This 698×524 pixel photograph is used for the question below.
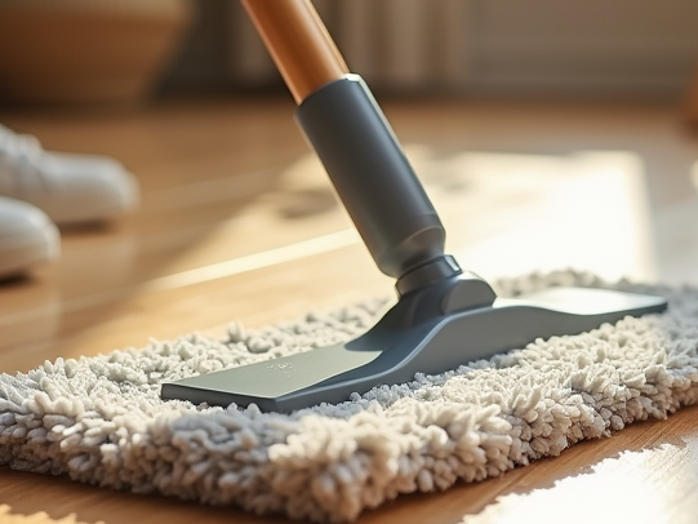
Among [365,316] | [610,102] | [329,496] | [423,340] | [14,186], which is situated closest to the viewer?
[329,496]

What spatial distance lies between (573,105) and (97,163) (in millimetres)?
1722

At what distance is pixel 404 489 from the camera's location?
20.0 inches

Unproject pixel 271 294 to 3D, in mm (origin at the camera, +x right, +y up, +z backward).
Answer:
(-48, -20, -921)

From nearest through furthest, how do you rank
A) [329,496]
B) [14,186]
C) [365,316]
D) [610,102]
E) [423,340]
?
[329,496] → [423,340] → [365,316] → [14,186] → [610,102]

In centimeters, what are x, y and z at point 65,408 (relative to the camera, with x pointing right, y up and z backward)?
(-10, -5, -56)

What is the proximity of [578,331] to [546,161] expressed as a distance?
43.5 inches

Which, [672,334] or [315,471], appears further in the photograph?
[672,334]

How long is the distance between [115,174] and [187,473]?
2.62 ft

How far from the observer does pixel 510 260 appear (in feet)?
3.45

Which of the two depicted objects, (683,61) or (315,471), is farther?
(683,61)

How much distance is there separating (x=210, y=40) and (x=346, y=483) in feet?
10.1

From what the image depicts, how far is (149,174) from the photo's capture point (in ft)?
5.62

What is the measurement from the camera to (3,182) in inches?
48.3

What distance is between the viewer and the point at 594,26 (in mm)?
3178

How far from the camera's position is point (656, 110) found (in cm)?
270

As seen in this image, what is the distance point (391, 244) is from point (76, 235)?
0.65 m

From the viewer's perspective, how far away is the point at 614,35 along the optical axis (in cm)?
316

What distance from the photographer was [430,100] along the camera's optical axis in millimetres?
3060

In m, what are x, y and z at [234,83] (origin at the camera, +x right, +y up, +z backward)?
(-0.27, 0.42, -3.49)

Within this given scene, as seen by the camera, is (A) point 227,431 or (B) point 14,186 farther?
(B) point 14,186

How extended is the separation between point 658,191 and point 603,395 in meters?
0.90

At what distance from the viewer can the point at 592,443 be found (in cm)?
58
